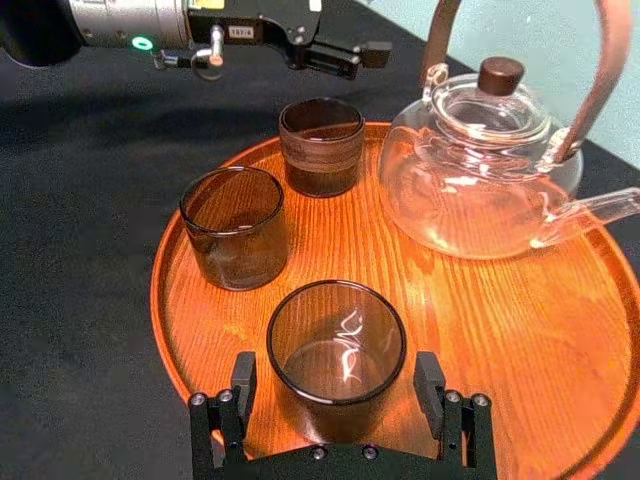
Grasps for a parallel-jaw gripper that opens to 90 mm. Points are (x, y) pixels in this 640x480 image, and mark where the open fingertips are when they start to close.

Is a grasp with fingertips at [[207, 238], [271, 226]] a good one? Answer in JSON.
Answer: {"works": false, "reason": "too_narrow"}

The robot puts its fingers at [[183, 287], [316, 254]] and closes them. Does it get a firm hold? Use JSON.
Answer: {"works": false, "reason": "slips"}

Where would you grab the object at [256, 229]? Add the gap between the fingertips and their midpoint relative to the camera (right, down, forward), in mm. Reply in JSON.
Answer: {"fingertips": [[174, 243], [301, 216]], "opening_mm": 88, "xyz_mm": [-57, -11, 271]}

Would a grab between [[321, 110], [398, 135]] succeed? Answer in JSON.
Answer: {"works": false, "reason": "misses"}

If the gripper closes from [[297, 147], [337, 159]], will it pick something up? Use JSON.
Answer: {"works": false, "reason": "too_narrow"}

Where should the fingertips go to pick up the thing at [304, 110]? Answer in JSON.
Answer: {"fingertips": [[270, 149], [374, 148]]}

